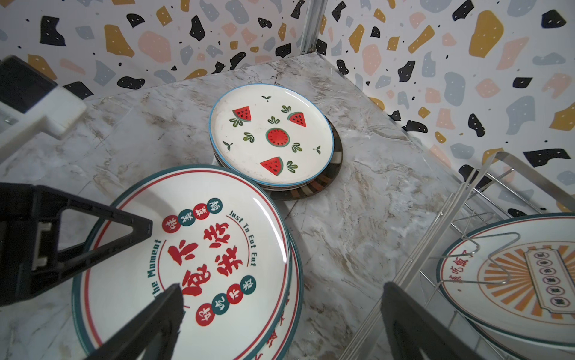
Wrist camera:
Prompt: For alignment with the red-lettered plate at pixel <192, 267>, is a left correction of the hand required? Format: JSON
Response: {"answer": true}

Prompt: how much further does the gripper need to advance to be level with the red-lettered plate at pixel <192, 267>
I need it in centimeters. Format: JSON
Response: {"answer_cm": 9.3}

